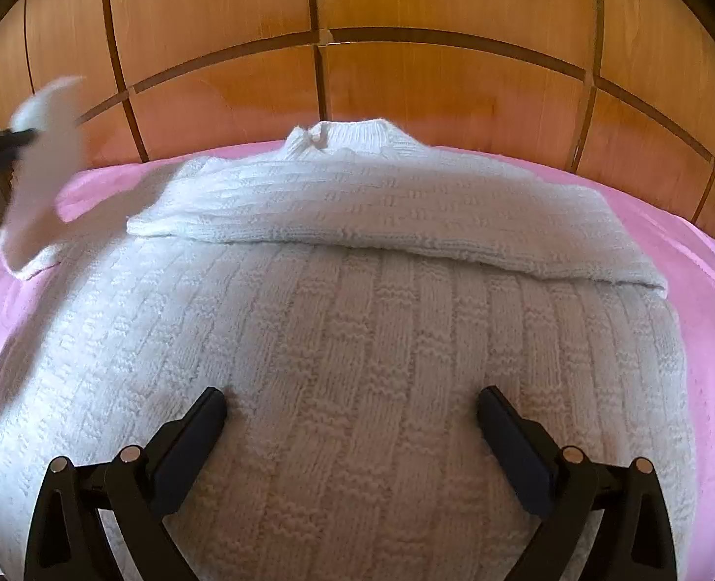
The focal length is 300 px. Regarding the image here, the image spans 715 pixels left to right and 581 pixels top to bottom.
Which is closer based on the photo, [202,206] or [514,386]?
[514,386]

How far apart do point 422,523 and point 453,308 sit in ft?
0.29

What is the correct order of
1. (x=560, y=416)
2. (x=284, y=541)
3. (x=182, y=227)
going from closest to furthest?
(x=284, y=541) < (x=560, y=416) < (x=182, y=227)

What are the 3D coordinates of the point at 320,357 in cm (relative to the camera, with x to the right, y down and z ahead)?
(-1.4, 2.5, 11.3)

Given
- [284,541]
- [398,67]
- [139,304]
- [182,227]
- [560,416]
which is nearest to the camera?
[284,541]

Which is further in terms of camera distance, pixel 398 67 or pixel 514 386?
pixel 398 67

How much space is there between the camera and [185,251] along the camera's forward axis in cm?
16.3

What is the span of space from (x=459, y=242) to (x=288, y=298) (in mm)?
88

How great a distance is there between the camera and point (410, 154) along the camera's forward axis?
0.26 m

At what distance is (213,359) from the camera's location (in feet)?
0.36

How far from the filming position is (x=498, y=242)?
5.69 inches

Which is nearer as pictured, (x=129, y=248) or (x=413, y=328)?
(x=413, y=328)

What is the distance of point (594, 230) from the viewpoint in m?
0.16

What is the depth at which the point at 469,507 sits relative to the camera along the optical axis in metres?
0.07

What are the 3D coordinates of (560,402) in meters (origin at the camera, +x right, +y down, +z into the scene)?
(0.079, 0.042, 0.092)

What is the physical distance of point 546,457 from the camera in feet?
0.20

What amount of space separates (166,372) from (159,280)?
66mm

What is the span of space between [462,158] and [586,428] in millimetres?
247

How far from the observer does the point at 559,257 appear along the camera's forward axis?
137mm

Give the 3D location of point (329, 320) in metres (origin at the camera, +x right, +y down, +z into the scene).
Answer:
(-0.012, 0.012, 0.125)

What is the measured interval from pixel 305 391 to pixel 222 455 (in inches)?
1.53

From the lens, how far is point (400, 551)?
2.47 inches

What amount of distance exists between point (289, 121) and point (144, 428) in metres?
0.44
